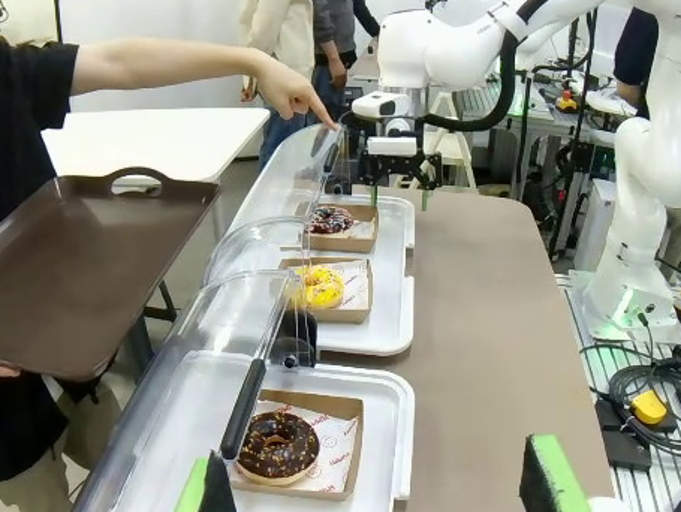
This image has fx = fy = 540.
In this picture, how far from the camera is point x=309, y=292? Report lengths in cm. 77.5 centimetres
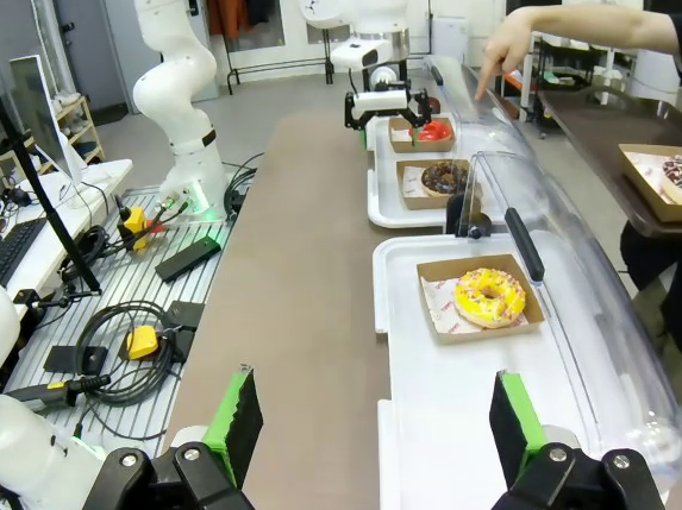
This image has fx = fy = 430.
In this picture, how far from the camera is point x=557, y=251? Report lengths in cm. 37.5 centimetres
